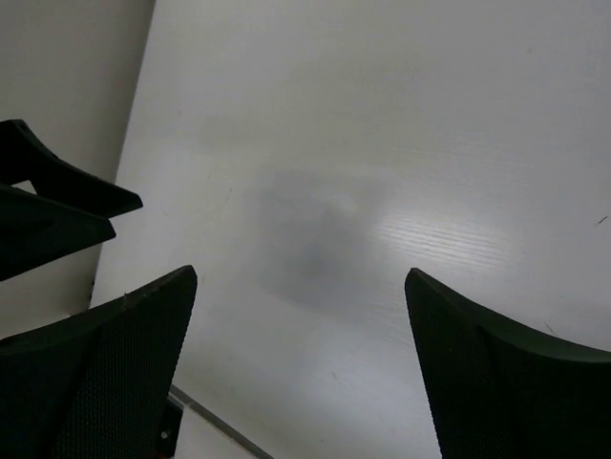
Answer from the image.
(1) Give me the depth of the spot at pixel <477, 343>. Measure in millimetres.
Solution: 85 mm.
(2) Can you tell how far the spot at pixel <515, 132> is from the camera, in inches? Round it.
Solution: 13 in.
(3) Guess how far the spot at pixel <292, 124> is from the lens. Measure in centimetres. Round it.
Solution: 48 cm.
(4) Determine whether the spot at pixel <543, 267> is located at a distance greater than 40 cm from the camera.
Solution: No.
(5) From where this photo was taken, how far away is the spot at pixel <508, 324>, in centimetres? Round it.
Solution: 9 cm.
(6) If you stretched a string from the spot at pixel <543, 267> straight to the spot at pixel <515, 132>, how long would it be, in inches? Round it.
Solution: 5 in.
